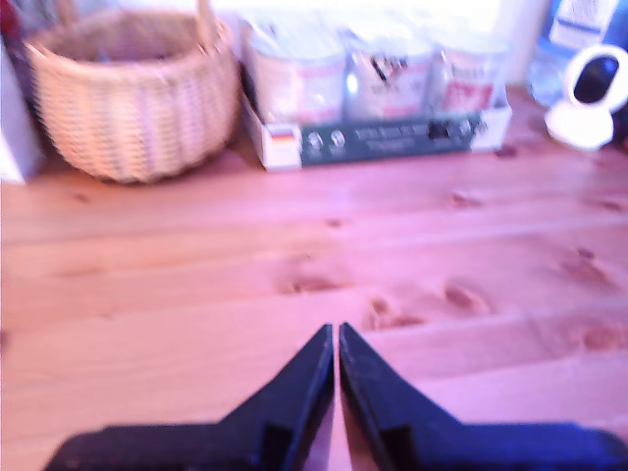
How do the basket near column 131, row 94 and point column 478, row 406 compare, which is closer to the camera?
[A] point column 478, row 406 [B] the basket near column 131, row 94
[A] point column 478, row 406
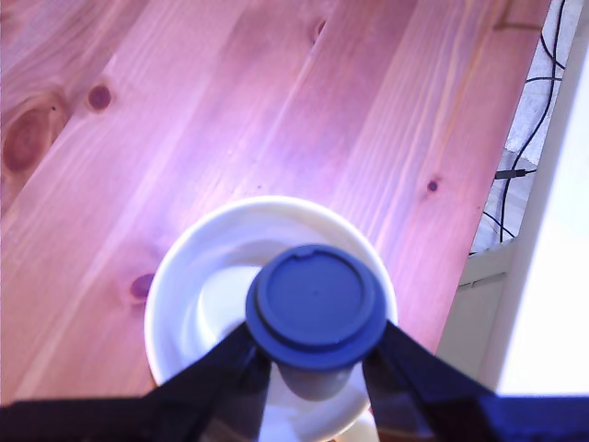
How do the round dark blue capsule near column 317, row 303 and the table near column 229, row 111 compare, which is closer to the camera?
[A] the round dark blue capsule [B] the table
[A] the round dark blue capsule
